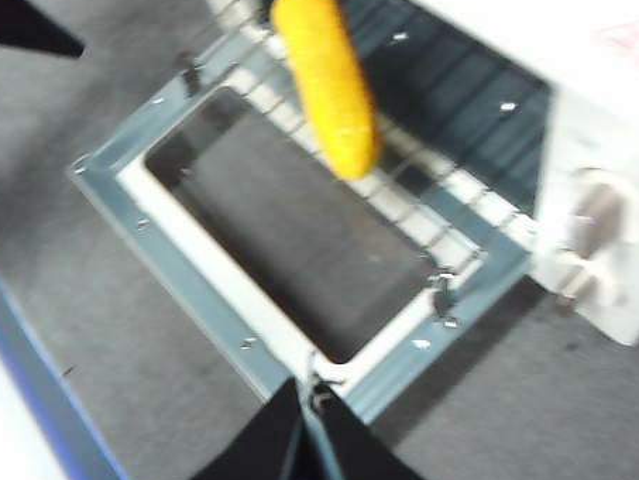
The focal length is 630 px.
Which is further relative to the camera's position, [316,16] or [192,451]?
[192,451]

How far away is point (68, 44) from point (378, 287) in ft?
0.915

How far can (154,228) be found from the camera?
45.5 centimetres

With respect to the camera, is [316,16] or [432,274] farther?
[432,274]

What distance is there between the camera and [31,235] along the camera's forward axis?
0.506 meters

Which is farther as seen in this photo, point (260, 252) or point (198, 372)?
point (260, 252)

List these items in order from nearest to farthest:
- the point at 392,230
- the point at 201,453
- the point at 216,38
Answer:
the point at 201,453
the point at 392,230
the point at 216,38

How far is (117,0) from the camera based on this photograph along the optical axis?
23.66 inches

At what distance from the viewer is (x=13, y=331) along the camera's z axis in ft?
1.555

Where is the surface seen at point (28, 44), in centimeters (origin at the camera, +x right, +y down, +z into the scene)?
(-19.7, -13.3, 43.7)

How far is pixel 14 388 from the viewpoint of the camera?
0.451m

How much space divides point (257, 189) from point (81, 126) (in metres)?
0.181

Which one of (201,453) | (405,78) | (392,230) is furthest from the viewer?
(405,78)

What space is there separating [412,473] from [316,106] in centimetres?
29.1

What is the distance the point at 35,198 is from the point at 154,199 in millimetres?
121

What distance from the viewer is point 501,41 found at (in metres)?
0.228

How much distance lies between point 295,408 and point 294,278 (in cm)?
32.8

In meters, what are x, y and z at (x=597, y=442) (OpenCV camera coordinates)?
(0.152, 0.111, 0.348)

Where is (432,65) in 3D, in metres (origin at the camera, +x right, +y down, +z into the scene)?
(0.080, -0.124, 0.462)

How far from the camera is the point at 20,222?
0.514 metres

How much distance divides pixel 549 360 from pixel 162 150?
1.072 feet

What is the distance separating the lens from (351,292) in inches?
16.64

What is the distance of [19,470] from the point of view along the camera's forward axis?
0.421 metres
